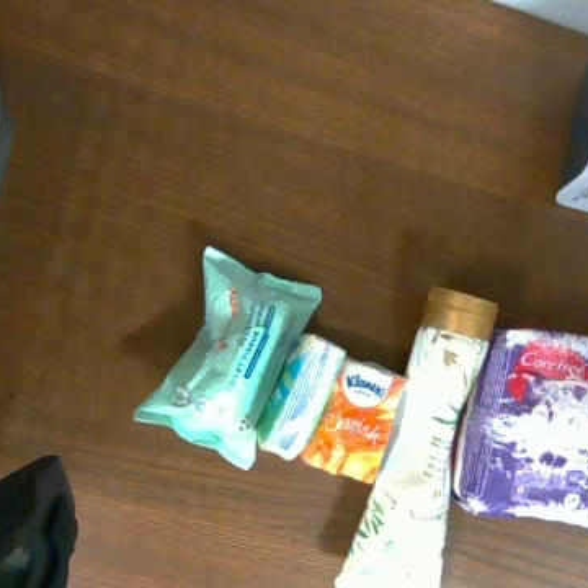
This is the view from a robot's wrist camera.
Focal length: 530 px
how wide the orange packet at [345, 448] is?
1.8 in
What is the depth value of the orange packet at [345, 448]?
13.6 in
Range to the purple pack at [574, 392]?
13.2 in
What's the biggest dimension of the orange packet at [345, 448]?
3.0 in
